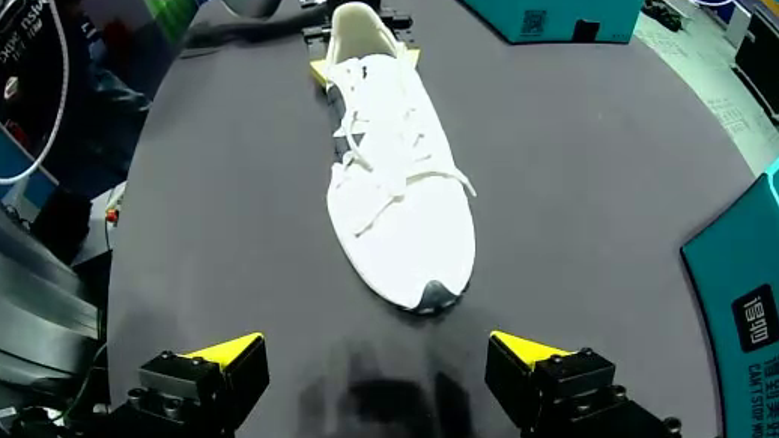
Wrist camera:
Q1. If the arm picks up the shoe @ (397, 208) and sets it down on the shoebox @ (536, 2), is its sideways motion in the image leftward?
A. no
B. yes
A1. A.

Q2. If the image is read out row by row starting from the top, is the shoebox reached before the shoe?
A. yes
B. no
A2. A.

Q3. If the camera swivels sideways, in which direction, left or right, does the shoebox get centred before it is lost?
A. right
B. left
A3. A.

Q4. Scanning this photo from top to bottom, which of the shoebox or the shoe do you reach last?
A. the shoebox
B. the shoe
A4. B.

